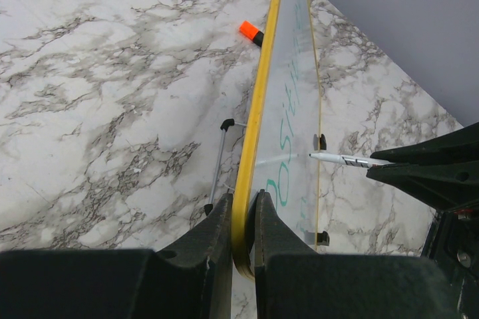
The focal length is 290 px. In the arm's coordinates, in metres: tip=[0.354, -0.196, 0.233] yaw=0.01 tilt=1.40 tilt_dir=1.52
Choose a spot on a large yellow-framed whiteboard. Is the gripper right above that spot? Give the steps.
Large yellow-framed whiteboard: pixel (279, 169)
Spot straight below the gripper: (245, 199)
Gap right in the picture ≈ 0.028 m
Gap up in the picture ≈ 0.031 m
Picture right, in the arm's axes = (cos(yaw), sin(yaw)) = (cos(0.01), sin(0.01)) = (1.000, 0.010)
Picture up, in the arm's axes = (-sin(yaw), cos(yaw)) = (-0.010, 1.000)
Move = gap right · picture right + gap up · picture up = 0.028 · (1.000, 0.010) + 0.031 · (-0.010, 1.000) = (0.028, 0.031) m
New position = tip + move = (0.354, -0.196) + (0.028, 0.031) = (0.382, -0.165) m
Distance to move = √(0.028² + 0.031²) = 0.042 m
Lined up (within 0.02 m)? 0.042 ≥ 0.02, so no
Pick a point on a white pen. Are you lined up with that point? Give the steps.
White pen: pixel (345, 159)
Spot straight below the gripper: (245, 199)
Gap right in the picture ≈ 0.126 m
Gap up in the picture ≈ 0.086 m
Picture right, in the arm's axes = (cos(yaw), sin(yaw)) = (cos(0.01), sin(0.01)) = (1.000, 0.010)
Picture up, in the arm's axes = (-sin(yaw), cos(yaw)) = (-0.010, 1.000)
Move = gap right · picture right + gap up · picture up = 0.126 · (1.000, 0.010) + 0.086 · (-0.010, 1.000) = (0.125, 0.087) m
New position = tip + move = (0.354, -0.196) + (0.125, 0.087) = (0.479, -0.109) m
Distance to move = √(0.125² + 0.087²) = 0.152 m
Lined up (within 0.02 m)? 0.152 ≥ 0.02, so no
